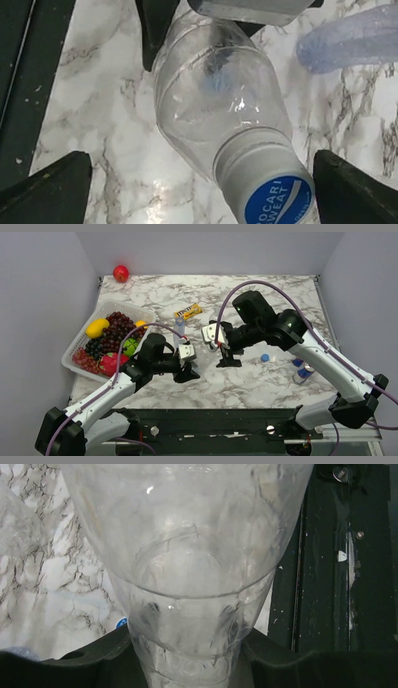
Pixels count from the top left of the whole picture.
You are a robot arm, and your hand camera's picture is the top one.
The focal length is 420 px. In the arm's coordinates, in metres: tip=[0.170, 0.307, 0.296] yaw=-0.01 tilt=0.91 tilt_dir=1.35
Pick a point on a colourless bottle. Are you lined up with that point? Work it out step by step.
Colourless bottle: pixel (214, 99)
Going straight down, the gripper lands at: (183, 153)
Gap right in the picture ≈ 0.012 m
Gap up in the picture ≈ 0.022 m
Picture right, in the arm's axes = (cos(yaw), sin(yaw)) = (cos(-0.01), sin(-0.01)) = (1.000, -0.010)
Picture up, in the arm's axes = (-sin(yaw), cos(yaw)) = (0.010, 1.000)
Move = gap right × picture right + gap up × picture up = 0.012 × (1.000, -0.010) + 0.022 × (0.010, 1.000) = (0.012, 0.022) m
Goal = tip + move = (0.170, 0.307) + (0.012, 0.022) = (0.182, 0.329) m
Length of the move = √(0.012² + 0.022²) = 0.025 m
Lined up (within 0.02 m)? 0.025 ≥ 0.02, so no
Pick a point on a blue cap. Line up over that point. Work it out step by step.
Blue cap: pixel (270, 201)
Going straight down, the gripper lands at: (183, 153)
Gap right in the picture ≈ 0.020 m
Gap up in the picture ≈ -0.012 m
Picture right, in the arm's axes = (cos(yaw), sin(yaw)) = (cos(-0.01), sin(-0.01)) = (1.000, -0.010)
Picture up, in the arm's axes = (-sin(yaw), cos(yaw)) = (0.010, 1.000)
Move = gap right × picture right + gap up × picture up = 0.020 × (1.000, -0.010) + (-0.012) × (0.010, 1.000) = (0.020, -0.012) m
Goal = tip + move = (0.170, 0.307) + (0.020, -0.012) = (0.190, 0.295) m
Length of the move = √(0.020² + (-0.012)²) = 0.023 m
Lined up already (within 0.02 m)? 0.023 ≥ 0.02, so no
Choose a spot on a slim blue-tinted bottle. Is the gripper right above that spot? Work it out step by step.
Slim blue-tinted bottle: pixel (386, 36)
Going straight down, the gripper lands at: (183, 153)
Gap right in the picture ≈ 0.180 m
Gap up in the picture ≈ 0.073 m
Picture right, in the arm's axes = (cos(yaw), sin(yaw)) = (cos(-0.01), sin(-0.01)) = (1.000, -0.010)
Picture up, in the arm's axes = (-sin(yaw), cos(yaw)) = (0.010, 1.000)
Move = gap right × picture right + gap up × picture up = 0.180 × (1.000, -0.010) + 0.073 × (0.010, 1.000) = (0.181, 0.071) m
Goal = tip + move = (0.170, 0.307) + (0.181, 0.071) = (0.351, 0.378) m
Length of the move = √(0.181² + 0.071²) = 0.194 m
Lined up (within 0.02 m)? 0.194 ≥ 0.02, so no
